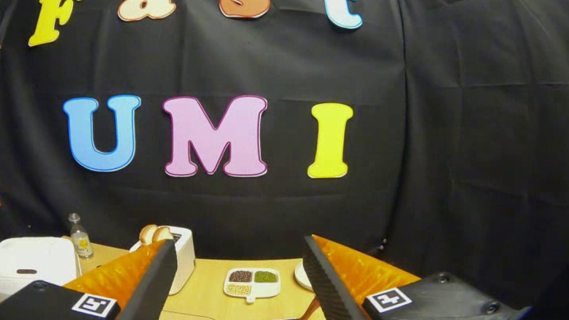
Find the distance between the spot at pixel column 116, row 48 and the camera. A rough figure will do.
71 cm

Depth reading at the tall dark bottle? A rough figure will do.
Not in this picture

